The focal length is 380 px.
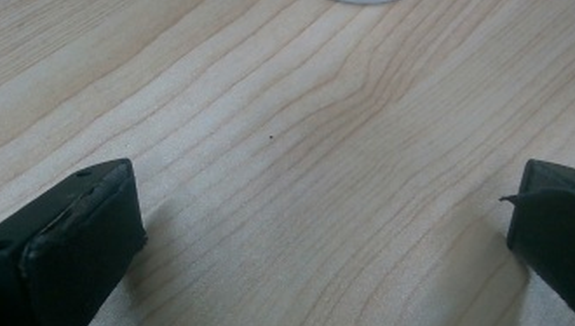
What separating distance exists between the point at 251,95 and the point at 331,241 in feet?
0.161

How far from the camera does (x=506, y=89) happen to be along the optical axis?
0.372 feet

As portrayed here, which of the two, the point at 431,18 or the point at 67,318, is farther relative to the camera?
the point at 431,18

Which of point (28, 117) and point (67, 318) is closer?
point (67, 318)

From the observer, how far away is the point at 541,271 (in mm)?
76

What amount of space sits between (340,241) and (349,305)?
1.6cm

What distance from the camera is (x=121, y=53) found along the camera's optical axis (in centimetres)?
12.0

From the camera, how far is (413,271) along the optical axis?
92 mm

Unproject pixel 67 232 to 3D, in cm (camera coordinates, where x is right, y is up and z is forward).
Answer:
(-3.6, -1.1, 6.1)

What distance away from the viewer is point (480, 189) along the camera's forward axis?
0.329 feet

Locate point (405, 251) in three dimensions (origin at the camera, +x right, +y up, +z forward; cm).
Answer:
(3.0, -2.2, 9.3)

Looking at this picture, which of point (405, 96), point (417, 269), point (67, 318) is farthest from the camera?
point (405, 96)

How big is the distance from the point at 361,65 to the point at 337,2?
0.087 ft

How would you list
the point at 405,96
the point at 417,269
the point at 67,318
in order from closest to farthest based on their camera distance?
the point at 67,318
the point at 417,269
the point at 405,96

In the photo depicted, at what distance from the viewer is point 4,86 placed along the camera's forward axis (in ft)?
0.380

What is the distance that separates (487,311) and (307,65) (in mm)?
83

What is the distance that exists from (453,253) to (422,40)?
68 millimetres

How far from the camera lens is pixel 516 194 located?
0.100 m

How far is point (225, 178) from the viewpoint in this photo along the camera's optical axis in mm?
102

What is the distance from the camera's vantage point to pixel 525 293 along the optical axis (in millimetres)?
89

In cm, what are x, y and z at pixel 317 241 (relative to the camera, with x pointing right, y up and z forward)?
(0.8, -2.0, 9.5)

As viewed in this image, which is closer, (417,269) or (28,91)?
(417,269)
